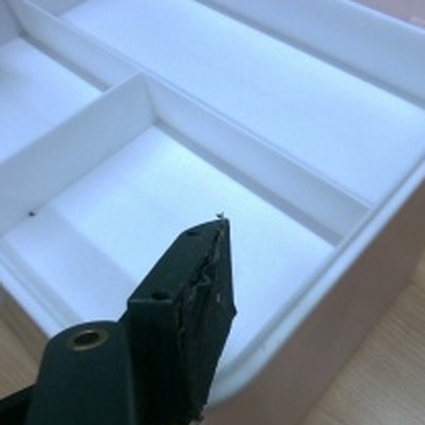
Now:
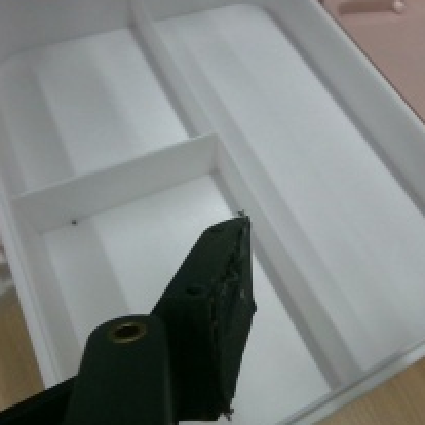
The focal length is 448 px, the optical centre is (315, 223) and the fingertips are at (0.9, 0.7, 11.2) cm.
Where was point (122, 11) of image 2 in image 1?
[9, 23]
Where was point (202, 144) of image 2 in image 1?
[130, 89]
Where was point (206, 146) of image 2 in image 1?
[137, 90]
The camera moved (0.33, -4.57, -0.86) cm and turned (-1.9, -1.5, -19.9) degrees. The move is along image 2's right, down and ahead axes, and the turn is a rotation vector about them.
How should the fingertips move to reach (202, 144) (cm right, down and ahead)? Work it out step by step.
Same point in image 1: (130, 89)
Lens distortion: small
Corrected for the turn = (130, 89) rotated by (1.9, 1.5, 19.9) degrees = (200, 21)
Disparity in y = 21 − 144 = -123 px
Pixels from centre = 21 − 223 = -202 px
Depth = (focal length × move down − pixels from centre × move ahead) / disparity = (448 × (-4.57) − (-202) × (-0.86)) / (-123) = (-2047.36 − 173.72) / (-123) = -2221.08 / (-123) = 18.1 cm
Right of the camera = (x − centre x) × depth / focal length = (202 − 315) × 18.1 / 448 = -4.6 cm
Down from the camera = (y − centre y) × depth / focal length = (144 − 223) × 18.1 / 448 = -3.2 cm
From the fingertips = (right, down, depth) − fingertips = (-4.6, -3.2, 18.1) − (0.9, 0.7, 11.2) = (-5.5, -3.9, 6.9) cm
Is that point where the fingertips would close? no
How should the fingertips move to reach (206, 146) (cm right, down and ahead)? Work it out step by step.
Same point in image 1: (137, 90)
Lens distortion: small
Corrected for the turn = (137, 90) rotated by (1.9, 1.5, 19.9) degrees = (207, 24)
Disparity in y = 24 − 146 = -122 px
Pixels from centre = 24 − 223 = -199 px
Depth = (focal length × move down − pixels from centre × move ahead) / disparity = (448 × (-4.57) − (-199) × (-0.86)) / (-122) = (-2047.36 − 171.14) / (-122) = -2218.5 / (-122) = 18.2 cm
Right of the camera = (x − centre x) × depth / focal length = (206 − 315) × 18.2 / 448 = -4.4 cm
Down from the camera = (y − centre y) × depth / focal length = (146 − 223) × 18.2 / 448 = -3.1 cm
From the fingertips = (right, down, depth) − fingertips = (-4.4, -3.1, 18.2) − (0.9, 0.7, 11.2) = (-5.3, -3.8, 7.0) cm
Is that point where the fingertips would close? no
